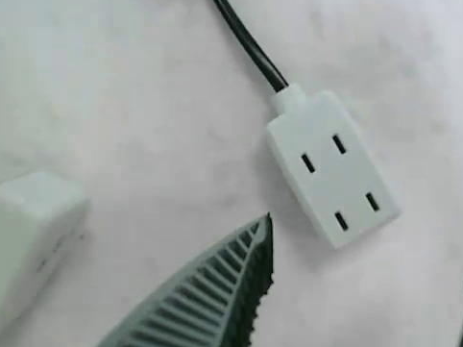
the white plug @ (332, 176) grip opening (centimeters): 3
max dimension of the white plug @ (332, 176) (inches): 2
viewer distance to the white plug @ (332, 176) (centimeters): 15
